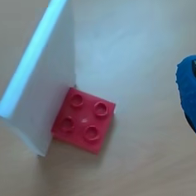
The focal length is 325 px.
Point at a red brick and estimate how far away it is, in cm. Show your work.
Position in the image: (85, 121)
Edges: (74, 145), (93, 95)
Apparent size = √((93 - 74)² + (145 - 95)²) = 53 px
True size ≈ 3.4 cm
Depth = focal length · true size / apparent size = 325 · 3.4 / 53 = 20.8 cm
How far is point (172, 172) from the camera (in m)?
0.208
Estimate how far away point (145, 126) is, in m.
0.220
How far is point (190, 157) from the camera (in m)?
0.212
